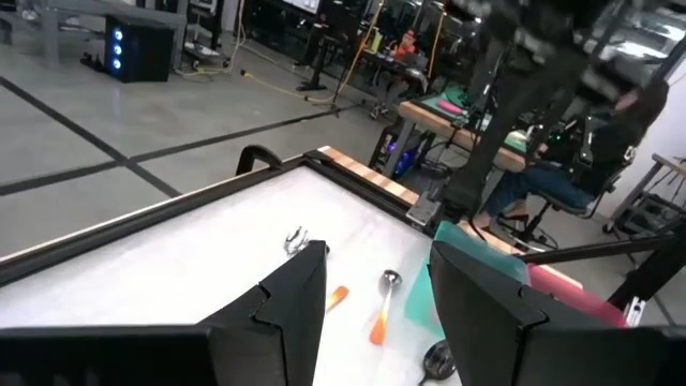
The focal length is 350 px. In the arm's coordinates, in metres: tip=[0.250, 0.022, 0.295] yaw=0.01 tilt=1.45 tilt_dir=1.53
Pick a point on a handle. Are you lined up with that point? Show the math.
Handle: pixel (377, 336)
Spot straight below the gripper: below the image
Offset right in the image ≈ 0.147 m
Offset up in the image ≈ 0.246 m
Image right, in the arm's axes = (cos(yaw), sin(yaw)) = (cos(0.01), sin(0.01)) = (1.000, 0.010)
Image up, in the arm's axes = (-sin(yaw), cos(yaw)) = (-0.010, 1.000)
Move = offset right * image right + offset up * image up = 0.147 * (1.000, 0.010) + 0.246 * (-0.010, 1.000) = (0.145, 0.247) m
New position = tip + move = (0.250, 0.022) + (0.145, 0.247) = (0.395, 0.269) m
Length of the move = sqrt(0.145^2 + 0.247^2) = 0.286 m
Lined up (within 0.02 m)? 0.286 >= 0.02, so no
